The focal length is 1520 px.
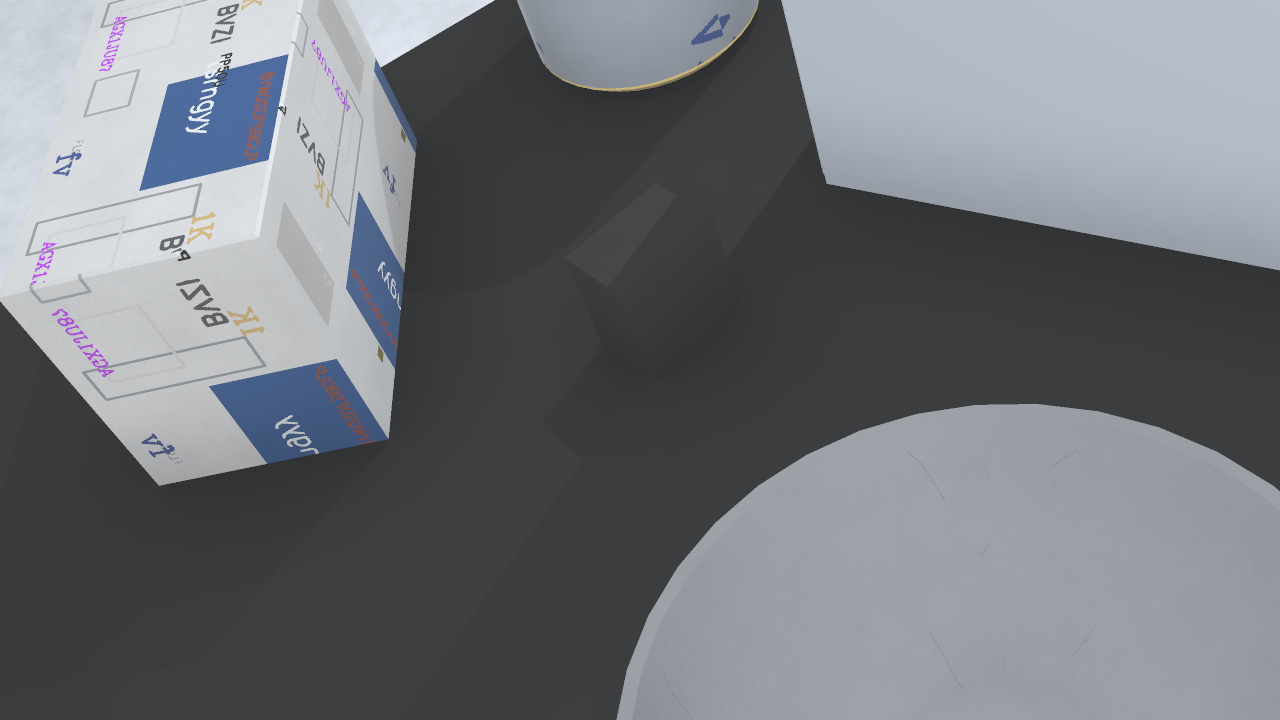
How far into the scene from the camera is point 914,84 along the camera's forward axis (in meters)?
0.375

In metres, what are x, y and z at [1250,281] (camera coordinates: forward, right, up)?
(0.362, 0.145, 0.019)

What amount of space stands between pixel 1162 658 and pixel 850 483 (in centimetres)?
6.9

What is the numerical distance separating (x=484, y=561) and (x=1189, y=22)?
0.657ft

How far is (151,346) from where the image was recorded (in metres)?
0.372

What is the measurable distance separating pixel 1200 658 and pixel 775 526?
0.085 metres

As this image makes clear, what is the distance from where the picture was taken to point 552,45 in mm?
464

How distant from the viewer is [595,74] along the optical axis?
463 mm

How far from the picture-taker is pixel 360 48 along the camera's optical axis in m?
0.445

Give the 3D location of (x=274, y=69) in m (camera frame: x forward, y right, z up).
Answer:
(0.387, -0.093, 0.074)

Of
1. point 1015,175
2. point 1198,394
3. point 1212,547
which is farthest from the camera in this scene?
point 1015,175

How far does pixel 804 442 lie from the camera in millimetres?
366

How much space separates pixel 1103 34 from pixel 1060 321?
0.071 metres

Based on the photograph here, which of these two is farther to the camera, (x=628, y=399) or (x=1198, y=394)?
(x=628, y=399)

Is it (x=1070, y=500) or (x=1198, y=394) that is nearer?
(x=1070, y=500)

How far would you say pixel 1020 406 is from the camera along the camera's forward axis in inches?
11.96

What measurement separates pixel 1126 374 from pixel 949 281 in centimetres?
5.3

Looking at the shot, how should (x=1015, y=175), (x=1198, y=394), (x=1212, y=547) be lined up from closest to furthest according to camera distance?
1. (x=1212, y=547)
2. (x=1198, y=394)
3. (x=1015, y=175)

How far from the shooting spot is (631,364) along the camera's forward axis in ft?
1.299

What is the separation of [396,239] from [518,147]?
52 mm

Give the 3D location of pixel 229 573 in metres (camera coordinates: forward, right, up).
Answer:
(0.388, -0.105, -0.054)

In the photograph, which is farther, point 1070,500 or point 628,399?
point 628,399

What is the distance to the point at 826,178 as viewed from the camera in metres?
0.419
